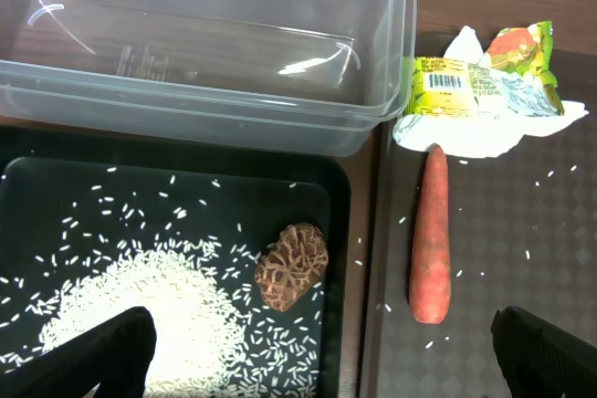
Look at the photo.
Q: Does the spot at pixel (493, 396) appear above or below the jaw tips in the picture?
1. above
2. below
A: 2.
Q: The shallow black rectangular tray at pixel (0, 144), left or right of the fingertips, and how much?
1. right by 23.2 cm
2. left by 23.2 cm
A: 2.
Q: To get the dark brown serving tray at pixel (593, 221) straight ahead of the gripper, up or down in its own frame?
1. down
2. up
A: 1.
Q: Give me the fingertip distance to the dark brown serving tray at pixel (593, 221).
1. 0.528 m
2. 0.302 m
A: 2.
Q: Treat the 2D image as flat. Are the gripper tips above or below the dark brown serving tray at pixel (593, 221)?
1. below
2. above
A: 1.
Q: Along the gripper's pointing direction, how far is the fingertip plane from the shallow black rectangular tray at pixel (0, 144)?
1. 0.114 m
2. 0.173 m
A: 2.
